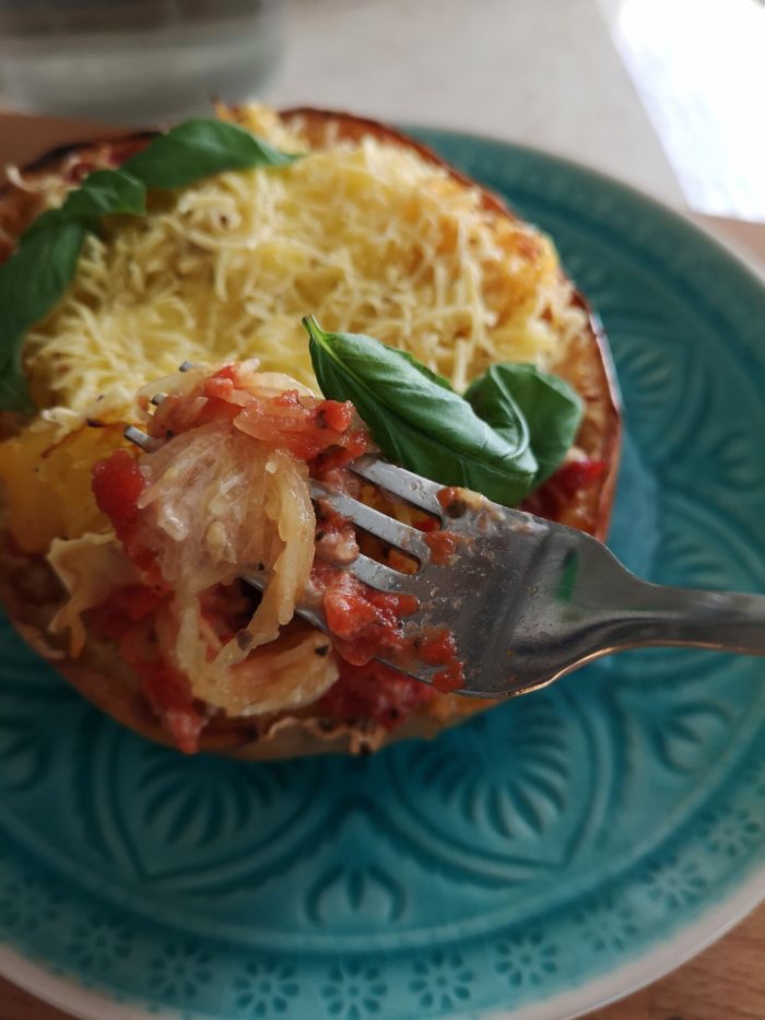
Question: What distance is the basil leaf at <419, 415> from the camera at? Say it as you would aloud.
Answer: Twenty-three centimetres

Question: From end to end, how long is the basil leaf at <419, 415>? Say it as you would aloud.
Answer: Five centimetres

